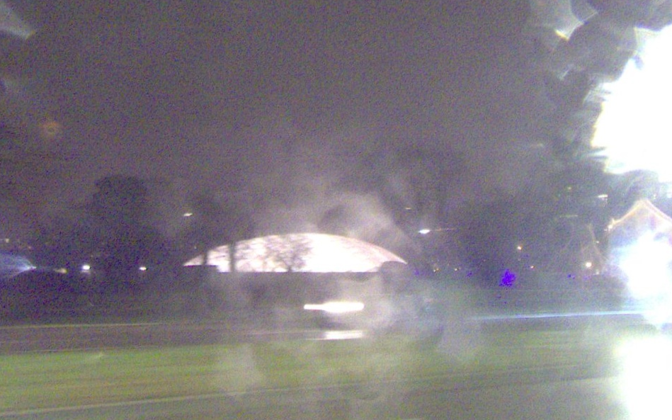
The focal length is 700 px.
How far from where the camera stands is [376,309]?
2228cm

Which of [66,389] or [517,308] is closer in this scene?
[66,389]

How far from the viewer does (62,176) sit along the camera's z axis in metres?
20.0

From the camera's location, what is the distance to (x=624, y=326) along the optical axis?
15.9 m

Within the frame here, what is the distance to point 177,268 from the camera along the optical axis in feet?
229

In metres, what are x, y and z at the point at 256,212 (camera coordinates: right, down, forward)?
(-2.74, 0.08, 24.10)

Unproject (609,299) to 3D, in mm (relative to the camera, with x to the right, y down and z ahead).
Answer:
(14716, 4706, 38078)

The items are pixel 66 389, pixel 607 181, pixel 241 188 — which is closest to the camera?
pixel 66 389

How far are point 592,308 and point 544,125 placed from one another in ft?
29.1

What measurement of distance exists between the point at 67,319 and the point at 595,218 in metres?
25.8

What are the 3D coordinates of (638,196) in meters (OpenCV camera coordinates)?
(15.28, -0.59, 36.16)

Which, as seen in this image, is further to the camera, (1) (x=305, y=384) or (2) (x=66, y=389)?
(1) (x=305, y=384)

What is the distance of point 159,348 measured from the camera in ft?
33.6

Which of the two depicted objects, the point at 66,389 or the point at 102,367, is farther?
the point at 102,367

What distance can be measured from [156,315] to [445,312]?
10061mm

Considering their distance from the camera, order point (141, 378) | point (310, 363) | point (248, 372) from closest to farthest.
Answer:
1. point (141, 378)
2. point (248, 372)
3. point (310, 363)

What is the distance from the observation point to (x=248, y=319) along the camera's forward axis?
73.8 feet

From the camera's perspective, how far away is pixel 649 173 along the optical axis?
115 ft

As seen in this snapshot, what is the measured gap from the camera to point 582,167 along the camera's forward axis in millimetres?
35854

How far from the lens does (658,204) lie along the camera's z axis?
35663 millimetres

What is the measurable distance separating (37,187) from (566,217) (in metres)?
26.0

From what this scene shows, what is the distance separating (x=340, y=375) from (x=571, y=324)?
32.5 ft

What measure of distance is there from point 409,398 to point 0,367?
483 centimetres
